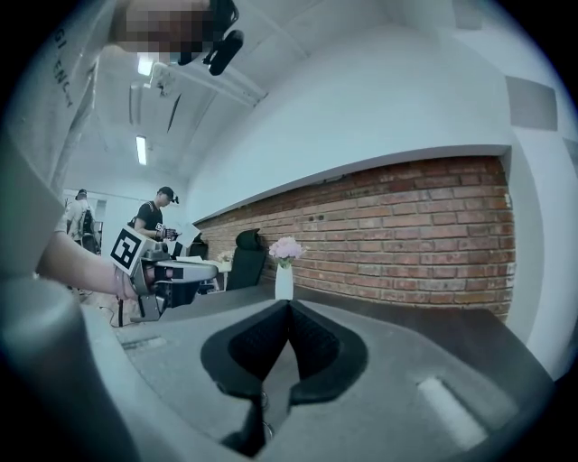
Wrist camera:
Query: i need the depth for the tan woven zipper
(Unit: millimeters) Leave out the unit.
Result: can't see any tan woven zipper
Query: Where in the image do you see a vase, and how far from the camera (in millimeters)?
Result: (284,280), 551mm
